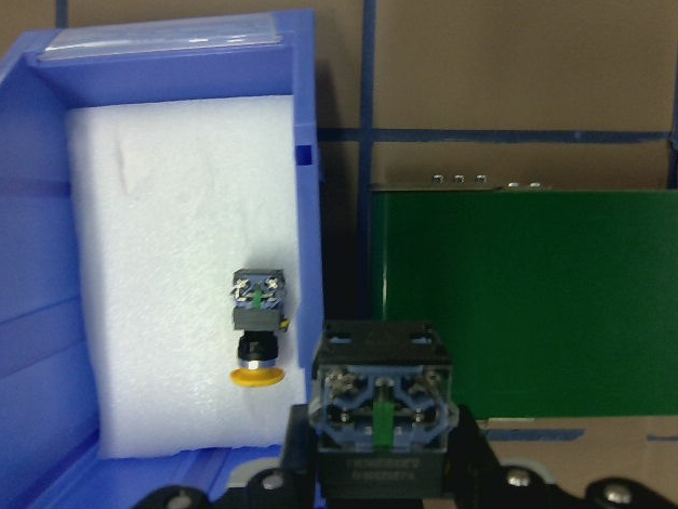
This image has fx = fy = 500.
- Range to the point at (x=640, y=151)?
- 39.3 centimetres
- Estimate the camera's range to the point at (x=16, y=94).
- 31.5 centimetres
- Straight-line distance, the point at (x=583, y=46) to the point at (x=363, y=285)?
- 25.2 centimetres
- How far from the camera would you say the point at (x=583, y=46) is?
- 38.7 centimetres
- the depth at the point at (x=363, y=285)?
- 40.2 centimetres
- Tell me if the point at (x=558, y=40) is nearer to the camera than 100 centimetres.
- yes
